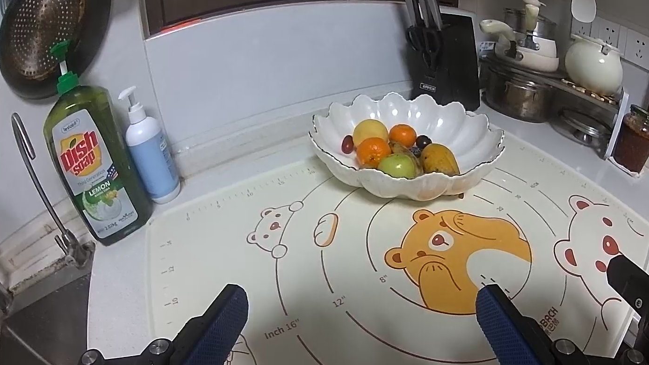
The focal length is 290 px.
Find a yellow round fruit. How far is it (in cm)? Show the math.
Position in the image: (370, 131)
Edge pixels: (352, 135), (386, 128)
Size in pixels = sqrt((386 - 352)^2 + (135 - 128)^2) = 35 px
Real size ≈ 5.3 cm
Depth = focal length * real size / size in pixels = 290 * 5.3 / 35 = 43.9 cm
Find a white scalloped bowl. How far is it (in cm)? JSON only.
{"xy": [478, 141], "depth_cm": 43.0}
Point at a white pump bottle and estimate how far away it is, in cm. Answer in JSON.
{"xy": [149, 150], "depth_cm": 32.3}
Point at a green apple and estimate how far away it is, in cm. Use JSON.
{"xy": [397, 166], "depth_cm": 35.2}
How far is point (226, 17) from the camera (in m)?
0.34
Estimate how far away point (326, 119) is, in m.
0.44
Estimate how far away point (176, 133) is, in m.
0.40
